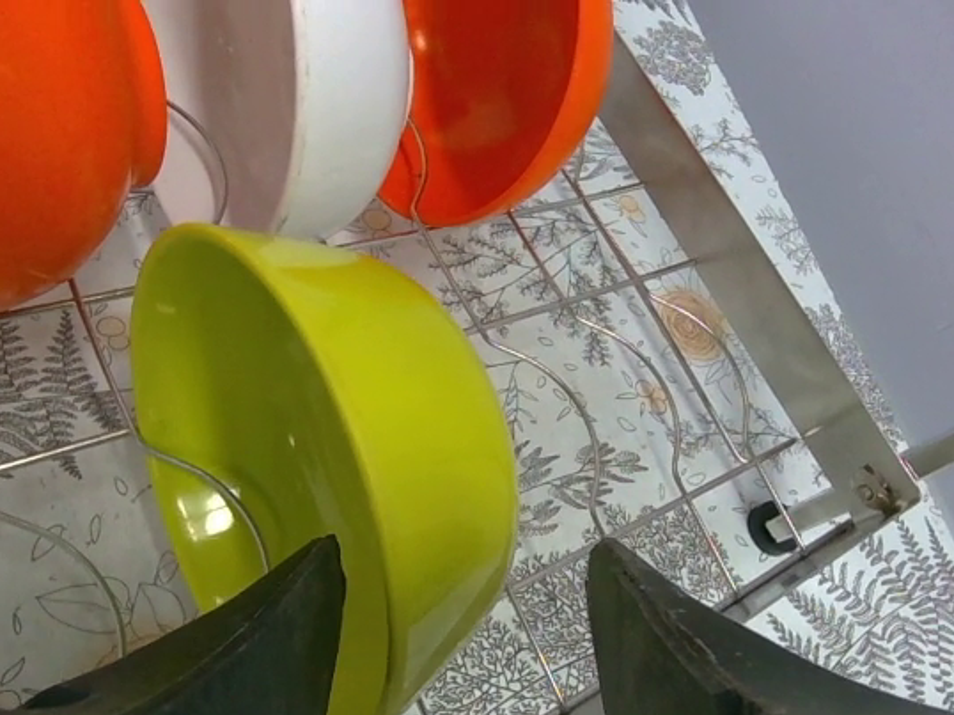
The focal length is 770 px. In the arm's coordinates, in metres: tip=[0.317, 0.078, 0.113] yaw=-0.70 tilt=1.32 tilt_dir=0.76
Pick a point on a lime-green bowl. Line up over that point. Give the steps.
Lime-green bowl: at (366, 424)
Spot straight below the gripper: (460, 528)
Offset right in the picture ≈ -0.026 m
Offset up in the picture ≈ 0.007 m
Picture right, in the arm's axes = (cos(yaw), sin(yaw)) = (cos(-0.70), sin(-0.70)) = (0.765, -0.644)
Picture up, in the arm's axes = (-sin(yaw), cos(yaw)) = (0.644, 0.765)
Move = offset right · picture right + offset up · picture up = -0.026 · (0.765, -0.644) + 0.007 · (0.644, 0.765) = (-0.015, 0.022) m
New position = tip + move = (0.317, 0.078) + (-0.015, 0.022) = (0.302, 0.100) m
Distance to move = √((-0.015)² + 0.022²) = 0.027 m
Lined up already (within 0.02 m)? 0.027 ≥ 0.02, so no
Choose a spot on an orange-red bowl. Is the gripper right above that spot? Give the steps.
Orange-red bowl: at (16, 84)
Spot straight below the gripper: (460, 528)
Offset right in the picture ≈ -0.095 m
Offset up in the picture ≈ 0.081 m
Picture right, in the arm's axes = (cos(yaw), sin(yaw)) = (cos(-0.70), sin(-0.70)) = (0.765, -0.644)
Picture up, in the arm's axes = (-sin(yaw), cos(yaw)) = (0.644, 0.765)
Move = offset right · picture right + offset up · picture up = -0.095 · (0.765, -0.644) + 0.081 · (0.644, 0.765) = (-0.021, 0.123) m
New position = tip + move = (0.317, 0.078) + (-0.021, 0.123) = (0.296, 0.201) m
Distance to move = √((-0.021)² + 0.123²) = 0.125 m
Lined up (within 0.02 m)? 0.125 ≥ 0.02, so no
